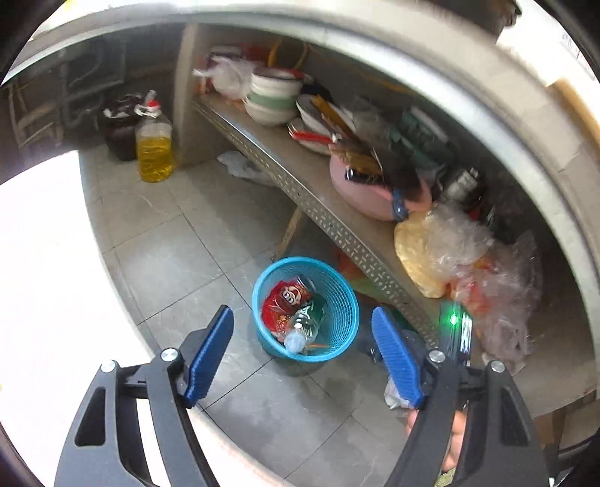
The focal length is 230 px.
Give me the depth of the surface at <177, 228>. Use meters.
0.697 meters

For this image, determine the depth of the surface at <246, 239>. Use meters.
0.766 meters

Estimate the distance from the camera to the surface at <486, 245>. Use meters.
0.346 meters

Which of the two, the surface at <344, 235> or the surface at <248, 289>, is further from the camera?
the surface at <248, 289>

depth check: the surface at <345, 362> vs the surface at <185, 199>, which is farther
the surface at <185, 199>

